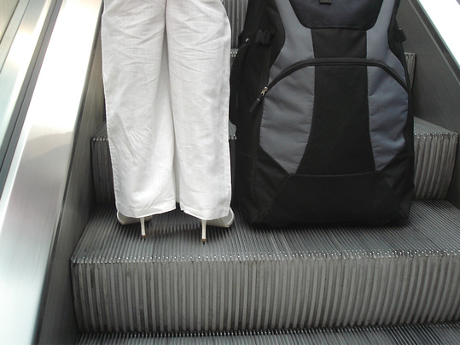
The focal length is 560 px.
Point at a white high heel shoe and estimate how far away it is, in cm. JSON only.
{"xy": [218, 223], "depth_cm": 151.0}
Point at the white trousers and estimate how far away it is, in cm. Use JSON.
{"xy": [167, 78], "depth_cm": 143.6}
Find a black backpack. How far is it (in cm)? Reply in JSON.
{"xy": [323, 97], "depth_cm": 142.1}
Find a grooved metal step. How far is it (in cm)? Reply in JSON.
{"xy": [276, 272], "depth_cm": 137.4}
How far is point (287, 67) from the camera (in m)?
1.43
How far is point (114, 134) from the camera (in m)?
1.39
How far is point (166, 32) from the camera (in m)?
1.38
